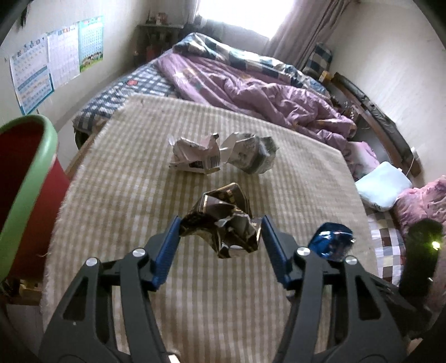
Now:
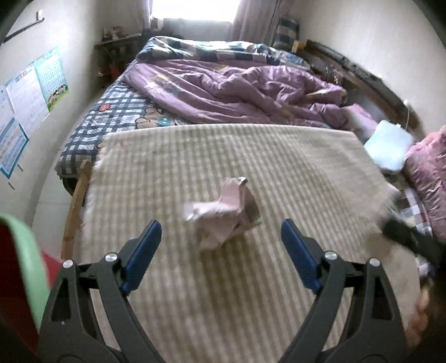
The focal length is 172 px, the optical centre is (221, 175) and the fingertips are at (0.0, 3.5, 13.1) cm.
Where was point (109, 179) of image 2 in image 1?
[124, 118]
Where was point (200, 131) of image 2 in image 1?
[200, 108]
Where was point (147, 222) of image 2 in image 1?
[140, 148]
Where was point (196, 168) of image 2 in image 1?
[188, 128]
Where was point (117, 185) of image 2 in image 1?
[129, 123]
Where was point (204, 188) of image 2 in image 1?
[188, 139]
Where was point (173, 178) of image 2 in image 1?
[169, 129]
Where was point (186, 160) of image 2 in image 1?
[183, 122]
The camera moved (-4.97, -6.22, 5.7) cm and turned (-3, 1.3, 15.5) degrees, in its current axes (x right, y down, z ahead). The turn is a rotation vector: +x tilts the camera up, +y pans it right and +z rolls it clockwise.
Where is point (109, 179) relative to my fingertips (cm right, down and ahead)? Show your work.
In image 1: (124, 118)
Lens distortion: too large to triangulate
Depth by eye ≈ 17.0 cm
Right of the camera ≈ -13.1 cm
Down from the camera ≈ 0.4 cm
From the fingertips = (right, down, depth) − fingertips = (-13.1, 0.4, 17.0) − (0.0, 3.5, 13.1) = (-13.1, -3.1, 3.9) cm
Would closing now pinch that exact spot? no
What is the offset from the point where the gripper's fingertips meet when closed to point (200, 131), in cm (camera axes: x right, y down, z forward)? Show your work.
In image 1: (200, 108)
Lens distortion: too large to triangulate
Depth by eye ≈ 23.8 cm
Right of the camera ≈ -3.1 cm
Down from the camera ≈ -6.3 cm
From the fingertips = (right, down, depth) − fingertips = (-3.1, -6.3, 23.8) − (0.0, 3.5, 13.1) = (-3.1, -9.8, 10.7) cm
Would closing now pinch that exact spot? no
